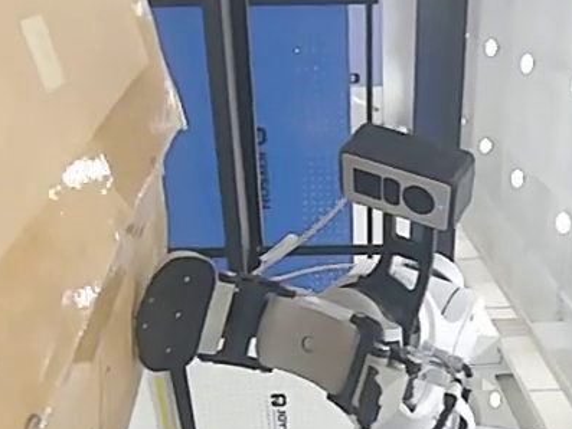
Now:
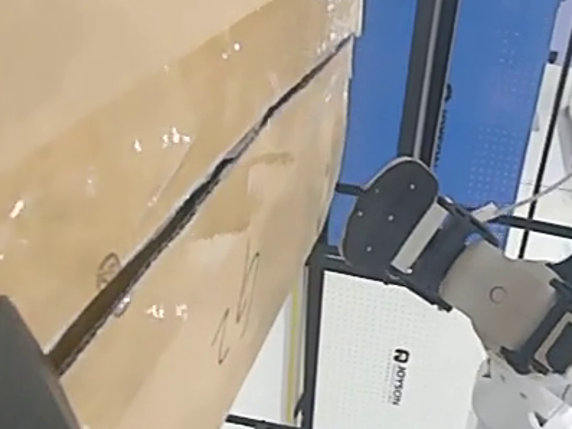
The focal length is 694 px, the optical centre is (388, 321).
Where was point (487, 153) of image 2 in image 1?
[315, 179]
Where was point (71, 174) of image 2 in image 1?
out of view
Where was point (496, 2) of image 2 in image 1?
[287, 40]
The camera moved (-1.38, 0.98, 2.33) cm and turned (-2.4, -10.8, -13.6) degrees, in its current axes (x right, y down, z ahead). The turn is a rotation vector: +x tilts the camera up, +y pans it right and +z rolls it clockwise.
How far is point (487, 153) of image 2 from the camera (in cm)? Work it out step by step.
Same point in image 1: (315, 179)
Lens distortion: small
With the camera's turn undone = (315, 179) rotated by (2.4, 10.8, 13.6) degrees = (484, 150)
Shift in x = 484 - 487 = -3 px, too small to triangulate
Depth by eye: about 311.4 cm
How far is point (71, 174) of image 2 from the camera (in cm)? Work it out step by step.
Same point in image 1: out of view, so can't triangulate
Depth by eye: about 11.9 cm
